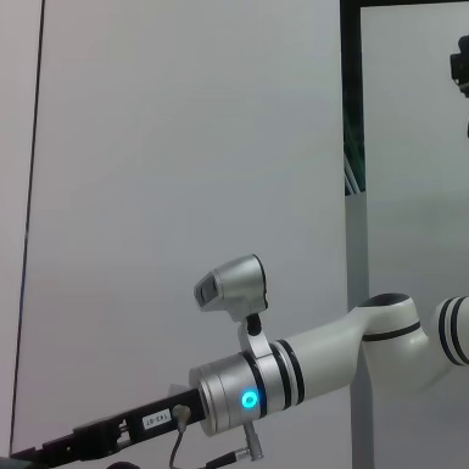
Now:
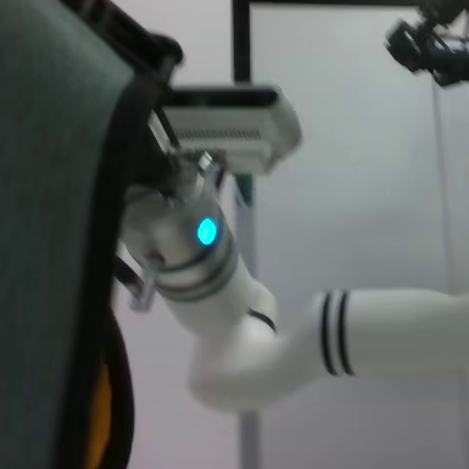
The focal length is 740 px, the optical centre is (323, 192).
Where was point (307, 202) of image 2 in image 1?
[418, 198]
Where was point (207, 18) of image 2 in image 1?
[318, 31]
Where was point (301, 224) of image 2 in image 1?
[412, 219]
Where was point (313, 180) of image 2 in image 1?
[423, 176]
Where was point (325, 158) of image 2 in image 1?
[435, 154]
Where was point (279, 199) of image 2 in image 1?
[390, 195]
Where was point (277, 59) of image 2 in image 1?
[386, 58]
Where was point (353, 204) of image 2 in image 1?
[464, 198]
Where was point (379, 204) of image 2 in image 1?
out of view
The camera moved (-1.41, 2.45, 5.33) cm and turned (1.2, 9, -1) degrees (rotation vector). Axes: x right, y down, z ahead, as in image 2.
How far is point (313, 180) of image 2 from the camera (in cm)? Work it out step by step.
Match in image 1: (423, 176)
Lens distortion: small
With the camera's turn undone = (423, 176) rotated by (-1.2, -9, 1) degrees = (306, 192)
Parallax in y = 192 − 180 = 12 px
Pixels from centre = 192 − 192 = 0 px
Depth = (focal length × move down − pixels from centre × move ahead) ÷ parallax = (740 × 2.45 − 0 × 5.33) ÷ 12 = (1813 − 0) ÷ 12 = 1813 ÷ 12 = 151.1 cm
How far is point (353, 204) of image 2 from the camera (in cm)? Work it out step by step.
Match in image 1: (464, 198)
Lens distortion: small
With the camera's turn undone = (464, 198) rotated by (-1.2, -9, 1) degrees = (346, 215)
Parallax in y = 215 − 204 = 11 px
Pixels from centre = 215 − 192 = 23 px
Depth = (focal length × move down − pixels from centre × move ahead) ÷ parallax = (740 × 2.45 − 23 × 5.33) ÷ 11 = (1813 − 122.59) ÷ 11 = 1690.41 ÷ 11 = 153.7 cm
